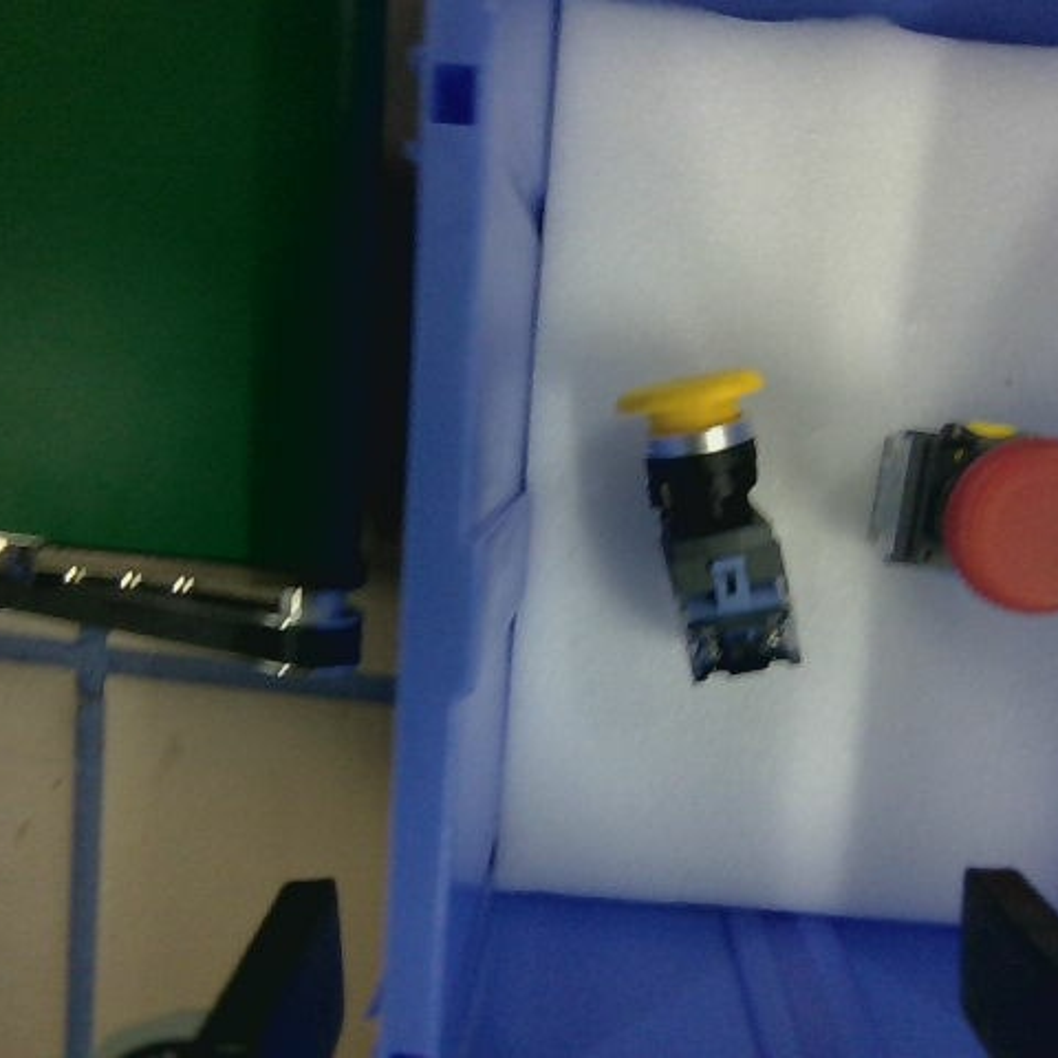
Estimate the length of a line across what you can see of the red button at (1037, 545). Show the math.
True span: about 3.6 cm
Edge pixels: (1037, 439), (1037, 611)
Span in pixels = 611 - 439 = 172 px
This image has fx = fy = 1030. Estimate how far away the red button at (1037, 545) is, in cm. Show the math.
Depth = focal length * true span / span in pixels = 1030 * 3.6 / 172 = 21.6 cm
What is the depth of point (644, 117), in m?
0.283
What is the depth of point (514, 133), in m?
0.220
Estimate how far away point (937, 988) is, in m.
0.286
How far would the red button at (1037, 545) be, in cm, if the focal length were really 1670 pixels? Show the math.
Depth = focal length * true span / span in pixels = 1670 * 3.6 / 172 = 35.0 cm
